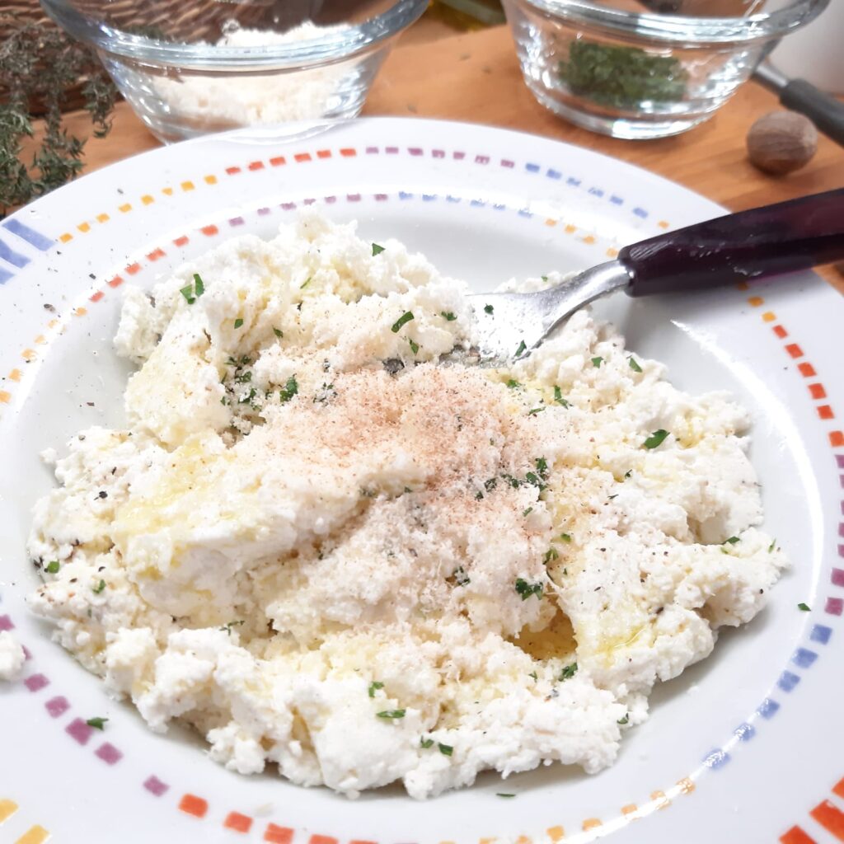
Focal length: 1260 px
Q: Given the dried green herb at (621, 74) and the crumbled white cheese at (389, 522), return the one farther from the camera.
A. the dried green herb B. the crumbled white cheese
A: A. the dried green herb
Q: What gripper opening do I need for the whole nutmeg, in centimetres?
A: 2.1 centimeters
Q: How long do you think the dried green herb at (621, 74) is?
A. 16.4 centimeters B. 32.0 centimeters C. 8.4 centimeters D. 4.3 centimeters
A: D. 4.3 centimeters
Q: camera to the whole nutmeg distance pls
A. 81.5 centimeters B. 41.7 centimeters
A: B. 41.7 centimeters
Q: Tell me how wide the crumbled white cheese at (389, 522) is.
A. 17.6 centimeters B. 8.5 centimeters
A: A. 17.6 centimeters
